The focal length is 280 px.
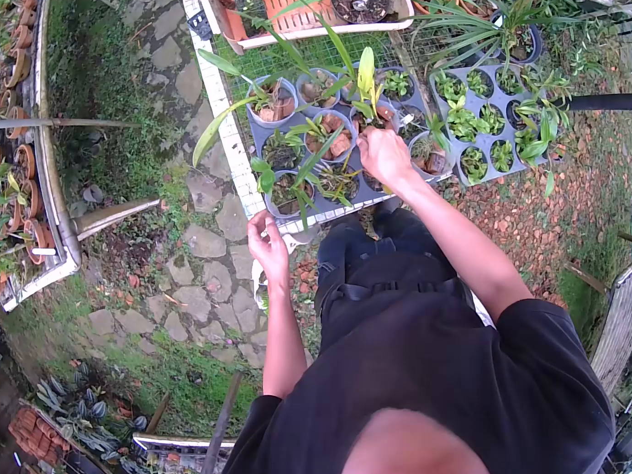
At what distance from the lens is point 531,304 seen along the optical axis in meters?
0.266

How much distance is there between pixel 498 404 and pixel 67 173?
1.847 meters

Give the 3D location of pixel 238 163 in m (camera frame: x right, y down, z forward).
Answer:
(-0.185, -0.175, 0.636)

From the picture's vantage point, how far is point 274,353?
1.536ft

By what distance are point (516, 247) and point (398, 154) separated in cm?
146.3

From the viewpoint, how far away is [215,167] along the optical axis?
4.071 ft

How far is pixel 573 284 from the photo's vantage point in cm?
140.5

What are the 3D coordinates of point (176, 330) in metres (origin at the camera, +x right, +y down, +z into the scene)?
(-0.842, 0.568, 1.485)

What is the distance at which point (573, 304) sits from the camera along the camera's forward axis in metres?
1.471

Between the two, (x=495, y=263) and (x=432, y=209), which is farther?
(x=432, y=209)

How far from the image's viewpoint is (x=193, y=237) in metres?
1.336

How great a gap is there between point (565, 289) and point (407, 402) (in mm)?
2201

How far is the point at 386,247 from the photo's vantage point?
24.27 inches

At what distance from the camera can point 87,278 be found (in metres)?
1.399

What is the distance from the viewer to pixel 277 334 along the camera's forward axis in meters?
0.484

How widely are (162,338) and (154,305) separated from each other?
243 mm

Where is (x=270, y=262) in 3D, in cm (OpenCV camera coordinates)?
(-8.5, 4.8, 52.1)

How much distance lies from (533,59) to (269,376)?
1.030 metres

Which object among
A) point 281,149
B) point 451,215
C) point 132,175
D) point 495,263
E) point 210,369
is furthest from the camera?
point 210,369

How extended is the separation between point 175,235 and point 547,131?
1.562 m

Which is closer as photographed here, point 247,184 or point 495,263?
point 495,263

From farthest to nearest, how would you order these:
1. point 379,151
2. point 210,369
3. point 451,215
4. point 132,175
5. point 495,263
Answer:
point 210,369 → point 132,175 → point 379,151 → point 451,215 → point 495,263

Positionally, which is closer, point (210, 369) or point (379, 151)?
point (379, 151)
